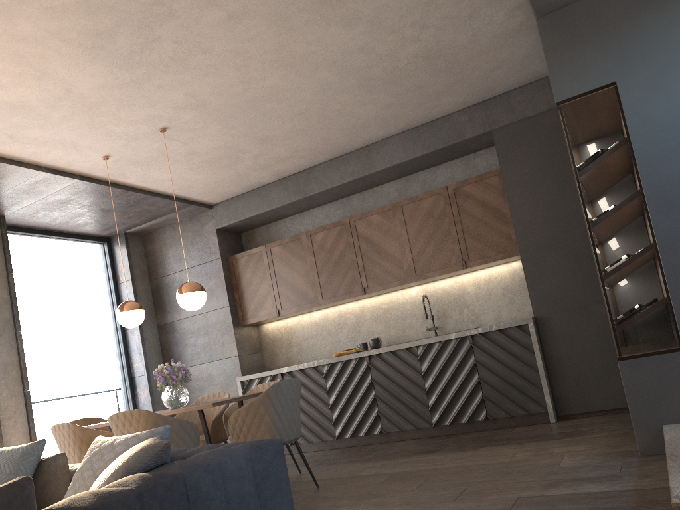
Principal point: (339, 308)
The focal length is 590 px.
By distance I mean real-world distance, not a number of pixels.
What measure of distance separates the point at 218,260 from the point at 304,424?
2.24m

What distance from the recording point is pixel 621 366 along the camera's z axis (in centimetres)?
348

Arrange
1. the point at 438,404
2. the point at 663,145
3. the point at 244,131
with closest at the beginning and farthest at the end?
the point at 663,145 → the point at 244,131 → the point at 438,404

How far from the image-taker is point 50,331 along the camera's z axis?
6.50 metres

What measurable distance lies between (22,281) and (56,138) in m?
2.29

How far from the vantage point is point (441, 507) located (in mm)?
3184

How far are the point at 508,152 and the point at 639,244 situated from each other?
229cm

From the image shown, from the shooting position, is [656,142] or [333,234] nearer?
[656,142]

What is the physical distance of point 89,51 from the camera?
11.9 feet

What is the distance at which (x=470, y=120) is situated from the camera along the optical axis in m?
5.63

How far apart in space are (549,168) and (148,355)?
507 cm

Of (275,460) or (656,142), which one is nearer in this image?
(275,460)

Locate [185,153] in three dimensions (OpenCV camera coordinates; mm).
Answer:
(-1435, -1441, 5449)

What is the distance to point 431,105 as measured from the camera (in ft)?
17.9

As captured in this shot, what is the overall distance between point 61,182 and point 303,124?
230 centimetres

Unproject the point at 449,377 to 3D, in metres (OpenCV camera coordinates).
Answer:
(1.05, 0.66, 5.62)

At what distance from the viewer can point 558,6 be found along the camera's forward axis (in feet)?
11.8

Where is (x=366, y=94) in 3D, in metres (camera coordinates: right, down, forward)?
(0.23, -1.81, 4.97)

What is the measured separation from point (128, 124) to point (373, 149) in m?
2.49

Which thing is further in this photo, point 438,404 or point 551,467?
point 438,404

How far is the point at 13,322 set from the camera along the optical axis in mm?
5859

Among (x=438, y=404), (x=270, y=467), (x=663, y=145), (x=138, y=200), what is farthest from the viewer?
(x=138, y=200)

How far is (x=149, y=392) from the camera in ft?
23.5
